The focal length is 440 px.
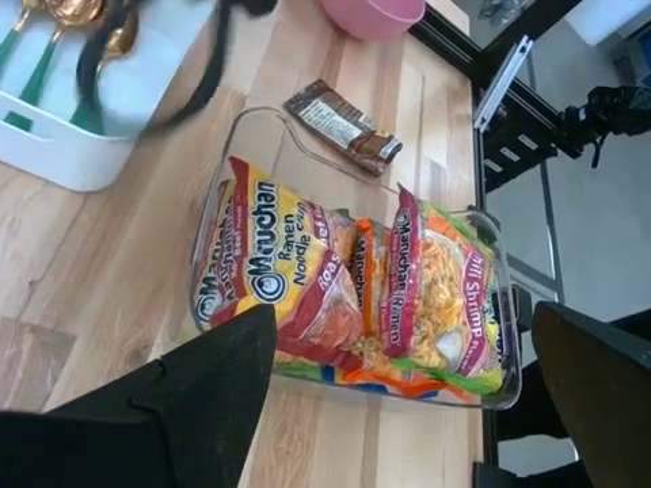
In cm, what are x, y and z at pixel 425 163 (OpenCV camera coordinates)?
(12.8, -10.3, 55.1)

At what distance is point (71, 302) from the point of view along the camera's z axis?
0.972ft

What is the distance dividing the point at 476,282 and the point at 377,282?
0.239 ft

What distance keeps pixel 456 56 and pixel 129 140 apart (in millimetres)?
582

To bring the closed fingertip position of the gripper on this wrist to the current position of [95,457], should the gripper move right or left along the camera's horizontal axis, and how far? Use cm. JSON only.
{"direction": "left", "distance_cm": 4.6}

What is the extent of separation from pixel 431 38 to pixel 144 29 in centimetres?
44.4

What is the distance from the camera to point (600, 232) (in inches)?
104.83

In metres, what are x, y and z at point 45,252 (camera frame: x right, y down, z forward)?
(-0.179, 0.006, 0.301)

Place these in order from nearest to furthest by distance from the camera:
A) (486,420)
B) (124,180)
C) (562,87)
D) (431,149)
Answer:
(124,180) < (486,420) < (431,149) < (562,87)

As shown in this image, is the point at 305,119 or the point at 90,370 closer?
the point at 90,370

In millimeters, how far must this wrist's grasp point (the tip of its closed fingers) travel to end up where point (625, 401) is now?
49

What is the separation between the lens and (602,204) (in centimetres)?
285.9

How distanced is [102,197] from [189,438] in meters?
0.306

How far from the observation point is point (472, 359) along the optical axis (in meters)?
0.302

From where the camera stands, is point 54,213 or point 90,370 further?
point 54,213

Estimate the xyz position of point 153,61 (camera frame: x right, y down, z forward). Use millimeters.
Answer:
(-147, -158, 396)

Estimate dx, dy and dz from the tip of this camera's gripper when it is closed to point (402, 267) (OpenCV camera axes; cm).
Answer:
(3.2, -0.4, 19.5)

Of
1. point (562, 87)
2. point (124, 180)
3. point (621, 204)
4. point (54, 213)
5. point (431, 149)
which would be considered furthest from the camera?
point (562, 87)

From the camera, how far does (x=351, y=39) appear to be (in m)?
0.574

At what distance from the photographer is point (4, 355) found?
26.9 cm

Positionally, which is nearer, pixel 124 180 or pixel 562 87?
pixel 124 180

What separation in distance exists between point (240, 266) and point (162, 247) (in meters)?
0.104

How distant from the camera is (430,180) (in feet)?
1.785

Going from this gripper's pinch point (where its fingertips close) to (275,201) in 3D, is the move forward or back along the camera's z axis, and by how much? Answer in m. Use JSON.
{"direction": "forward", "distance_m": 0.182}

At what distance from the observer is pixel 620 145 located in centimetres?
351.7

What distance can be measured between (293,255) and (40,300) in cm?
15.9

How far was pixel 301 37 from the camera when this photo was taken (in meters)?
0.523
